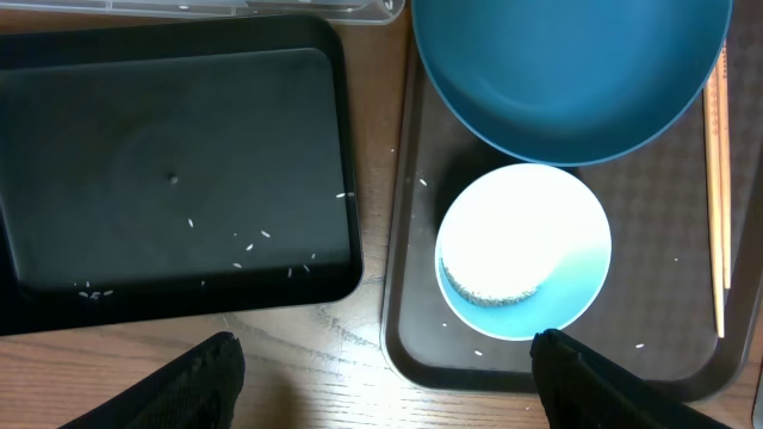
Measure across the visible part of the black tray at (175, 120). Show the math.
Physical size ≈ 20.4 cm
Edge pixels: (158, 26), (182, 314)
Apparent size = √((182 − 158)² + (314 − 26)²) = 289 px
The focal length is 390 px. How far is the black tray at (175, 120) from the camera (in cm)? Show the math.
Distance from the camera = focal length × physical size / apparent size = 390 × 20.4 / 289 = 27.5 cm
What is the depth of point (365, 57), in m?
0.28
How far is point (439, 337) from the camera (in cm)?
31.1
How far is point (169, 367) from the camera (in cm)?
7.2
